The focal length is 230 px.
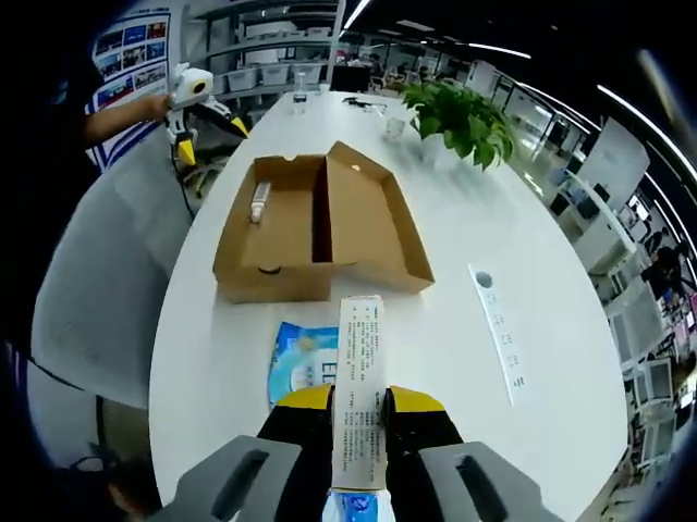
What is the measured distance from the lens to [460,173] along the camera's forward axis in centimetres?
66.9

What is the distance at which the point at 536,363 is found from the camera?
32.1cm

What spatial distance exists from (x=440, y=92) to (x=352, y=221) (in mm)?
452

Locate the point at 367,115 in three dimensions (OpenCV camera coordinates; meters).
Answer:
(0.040, -0.782, 0.896)

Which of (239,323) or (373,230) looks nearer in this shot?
(239,323)

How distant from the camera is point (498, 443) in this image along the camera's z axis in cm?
23.8

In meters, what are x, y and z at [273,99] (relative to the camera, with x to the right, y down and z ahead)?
(-1.140, -2.413, 2.222)

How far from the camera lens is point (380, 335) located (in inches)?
5.11

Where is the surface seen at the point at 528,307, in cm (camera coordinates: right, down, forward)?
(36.2, 5.9, 39.3)

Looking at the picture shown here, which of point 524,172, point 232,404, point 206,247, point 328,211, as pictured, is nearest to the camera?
point 232,404

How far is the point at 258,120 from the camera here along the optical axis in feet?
6.153

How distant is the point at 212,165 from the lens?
163.1 cm

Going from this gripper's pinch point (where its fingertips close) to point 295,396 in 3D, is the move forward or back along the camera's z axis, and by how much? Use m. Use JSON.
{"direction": "back", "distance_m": 0.036}

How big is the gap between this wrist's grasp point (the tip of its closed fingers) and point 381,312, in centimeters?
3.7

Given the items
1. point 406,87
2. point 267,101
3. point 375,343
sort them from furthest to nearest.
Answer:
point 267,101 > point 406,87 > point 375,343

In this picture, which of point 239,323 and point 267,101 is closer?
point 239,323

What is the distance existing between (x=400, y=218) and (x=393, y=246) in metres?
0.072

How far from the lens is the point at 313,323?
31.6cm

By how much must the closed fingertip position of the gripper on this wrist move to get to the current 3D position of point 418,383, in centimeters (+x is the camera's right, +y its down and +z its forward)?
(7.1, 8.8, 16.0)

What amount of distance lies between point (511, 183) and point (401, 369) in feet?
2.969

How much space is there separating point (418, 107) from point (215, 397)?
79.7cm

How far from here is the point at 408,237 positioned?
396 mm

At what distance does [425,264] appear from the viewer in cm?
35.4

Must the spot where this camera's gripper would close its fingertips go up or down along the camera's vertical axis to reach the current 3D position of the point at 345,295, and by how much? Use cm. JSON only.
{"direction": "up", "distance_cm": 3.1}

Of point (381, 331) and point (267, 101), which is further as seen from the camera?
point (267, 101)

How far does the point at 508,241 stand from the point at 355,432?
0.587 metres

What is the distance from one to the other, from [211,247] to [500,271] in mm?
585
